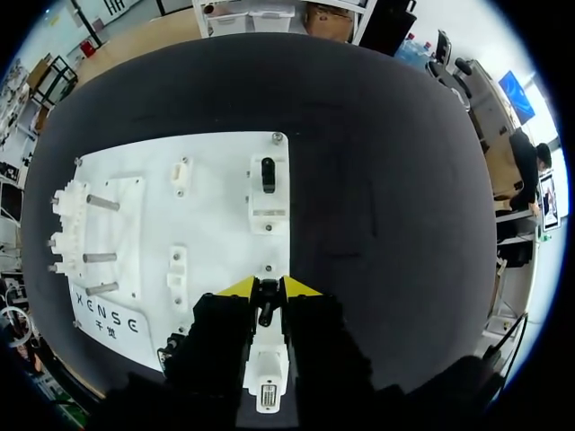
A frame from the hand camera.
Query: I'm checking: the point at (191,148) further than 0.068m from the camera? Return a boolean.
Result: True
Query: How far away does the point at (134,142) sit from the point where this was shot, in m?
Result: Approximately 0.167m.
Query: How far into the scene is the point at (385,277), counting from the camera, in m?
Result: Maybe 0.159m.
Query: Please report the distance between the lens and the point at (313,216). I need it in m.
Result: About 0.164m.
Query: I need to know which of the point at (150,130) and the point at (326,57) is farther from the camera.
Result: The point at (326,57) is further.
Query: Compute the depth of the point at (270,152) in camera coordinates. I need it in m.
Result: 0.162m.
